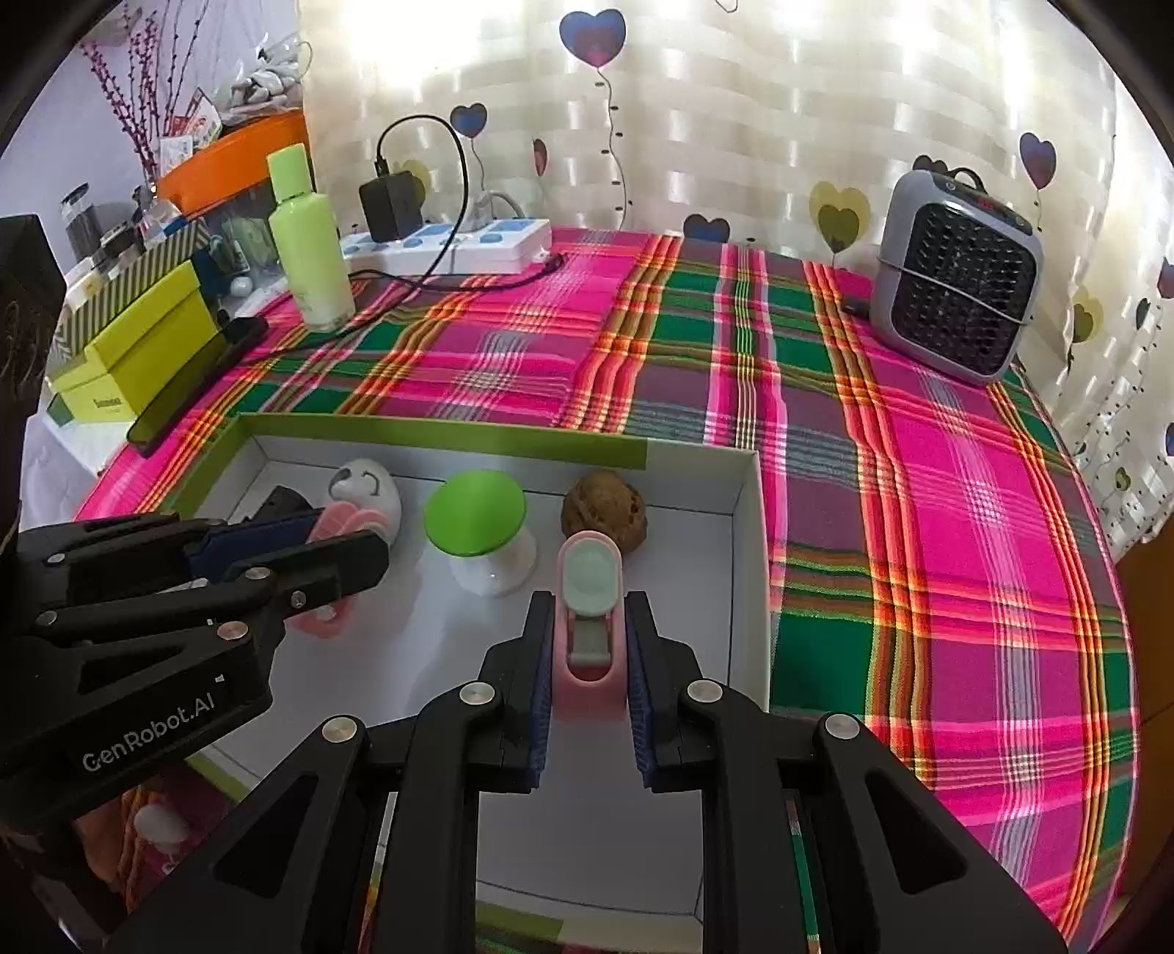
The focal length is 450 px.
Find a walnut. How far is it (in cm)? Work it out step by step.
Position in the image: (601, 501)
Opposite edges: (565, 496), (646, 521)
Span in pixels = sqrt((646 - 565)^2 + (521 - 496)^2) = 85 px
Physical span: about 2.7 cm
Depth = focal length * physical span / span in pixels = 450 * 2.7 / 85 = 14.3 cm
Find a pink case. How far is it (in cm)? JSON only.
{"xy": [596, 697], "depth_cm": 9.8}
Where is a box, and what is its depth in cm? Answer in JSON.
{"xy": [593, 859], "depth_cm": 9.5}
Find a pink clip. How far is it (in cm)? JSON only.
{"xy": [340, 518], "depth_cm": 14.1}
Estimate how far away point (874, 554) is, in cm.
15.2
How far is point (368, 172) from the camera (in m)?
0.411
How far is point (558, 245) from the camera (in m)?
0.362
